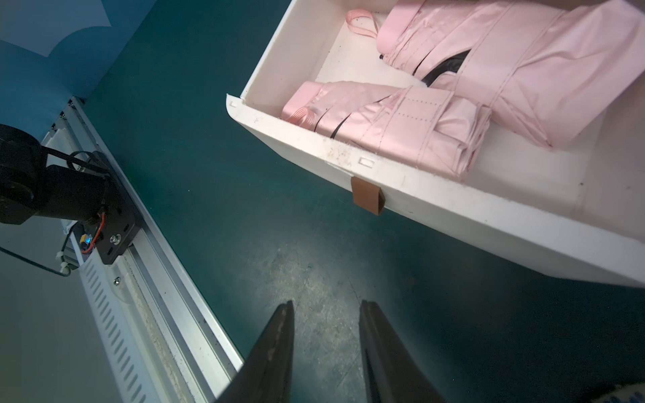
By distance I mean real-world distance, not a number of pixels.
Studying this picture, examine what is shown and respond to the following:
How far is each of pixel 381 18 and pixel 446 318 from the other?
0.25 m

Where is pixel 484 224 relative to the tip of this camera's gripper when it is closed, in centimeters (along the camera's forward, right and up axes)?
(1.0, 7.5, 3.6)

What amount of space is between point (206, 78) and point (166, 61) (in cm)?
12.5

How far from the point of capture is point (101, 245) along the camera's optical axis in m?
0.31

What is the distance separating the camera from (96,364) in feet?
0.89

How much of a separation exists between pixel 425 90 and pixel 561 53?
68 millimetres

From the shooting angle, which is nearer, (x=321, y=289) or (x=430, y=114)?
(x=430, y=114)

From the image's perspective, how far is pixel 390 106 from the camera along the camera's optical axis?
0.16 m

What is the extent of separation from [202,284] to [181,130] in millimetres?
207

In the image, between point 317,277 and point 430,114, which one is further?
point 317,277

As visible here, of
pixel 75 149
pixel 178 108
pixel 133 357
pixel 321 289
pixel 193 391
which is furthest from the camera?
pixel 75 149

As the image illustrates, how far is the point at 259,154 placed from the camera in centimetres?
26.2

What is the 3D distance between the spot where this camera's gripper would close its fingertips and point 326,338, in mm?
110

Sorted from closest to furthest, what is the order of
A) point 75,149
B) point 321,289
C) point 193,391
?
point 321,289 → point 193,391 → point 75,149

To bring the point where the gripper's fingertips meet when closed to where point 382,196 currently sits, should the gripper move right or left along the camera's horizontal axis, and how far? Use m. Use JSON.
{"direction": "right", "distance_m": 0.040}

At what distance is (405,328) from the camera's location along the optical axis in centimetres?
16.7

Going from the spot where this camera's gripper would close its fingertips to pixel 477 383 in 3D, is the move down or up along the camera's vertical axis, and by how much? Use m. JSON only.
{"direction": "down", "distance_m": 0.065}

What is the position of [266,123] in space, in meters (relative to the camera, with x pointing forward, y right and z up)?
(0.166, -0.041, 0.046)

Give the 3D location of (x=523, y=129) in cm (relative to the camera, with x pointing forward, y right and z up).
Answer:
(15.2, 13.5, 3.8)

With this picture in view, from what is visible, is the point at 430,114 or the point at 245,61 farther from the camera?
the point at 245,61

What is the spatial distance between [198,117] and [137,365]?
0.944 feet

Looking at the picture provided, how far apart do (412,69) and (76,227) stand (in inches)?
20.03

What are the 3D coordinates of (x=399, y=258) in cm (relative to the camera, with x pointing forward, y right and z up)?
(18.1, 6.2, -5.0)

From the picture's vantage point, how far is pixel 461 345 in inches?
6.01

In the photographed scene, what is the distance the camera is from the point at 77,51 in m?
0.47

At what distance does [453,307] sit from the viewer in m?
0.16

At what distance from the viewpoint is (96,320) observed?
292 mm
